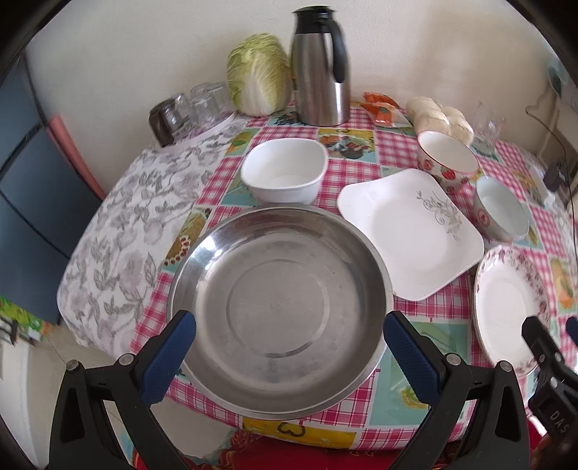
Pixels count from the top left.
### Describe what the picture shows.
A large metal basin sits on a table with a patterned, checked cloth, surrounded by white bowls and plates, with a cabbage and a steel flask at the back and black gripper parts at the lower edges.

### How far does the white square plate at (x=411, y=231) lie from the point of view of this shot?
About 25.7 cm.

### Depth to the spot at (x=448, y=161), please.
Roughly 30.0 cm.

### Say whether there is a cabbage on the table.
Yes, there is a cabbage on the table.

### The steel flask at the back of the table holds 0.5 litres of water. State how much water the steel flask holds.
The steel flask holds 0.5 litres of water.

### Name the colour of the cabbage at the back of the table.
Pale green

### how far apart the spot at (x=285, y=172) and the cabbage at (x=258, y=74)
Somewhere around 25.2 cm.

